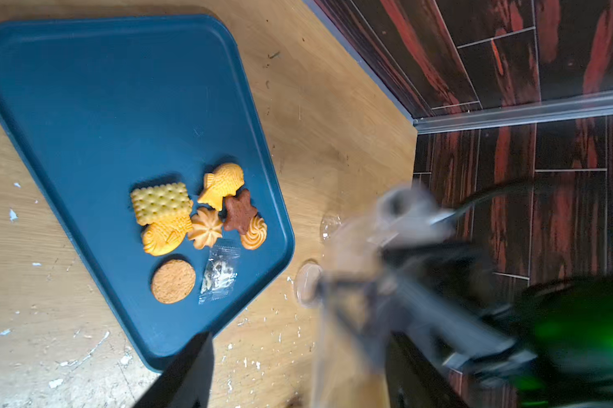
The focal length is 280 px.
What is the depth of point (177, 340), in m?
0.293
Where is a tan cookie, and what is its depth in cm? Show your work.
Location: (174, 276)
Edge pixels: (159, 267), (187, 295)
Size in the image = √((187 - 159)² + (295 - 267)²) = 40 px
Real size ≈ 4.2 cm
Depth = focal length · real size / size in the image = 280 · 4.2 / 40 = 29.4 cm
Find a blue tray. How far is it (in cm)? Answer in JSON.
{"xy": [121, 104], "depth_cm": 25.1}
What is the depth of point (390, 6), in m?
0.450
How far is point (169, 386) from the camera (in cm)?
6.8
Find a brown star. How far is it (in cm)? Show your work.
Location: (242, 212)
Edge pixels: (240, 233), (241, 190)
Size in the image = √((241 - 240)² + (233 - 190)²) = 43 px
Real size ≈ 4.8 cm
Depth = focal length · real size / size in the image = 280 · 4.8 / 43 = 31.3 cm
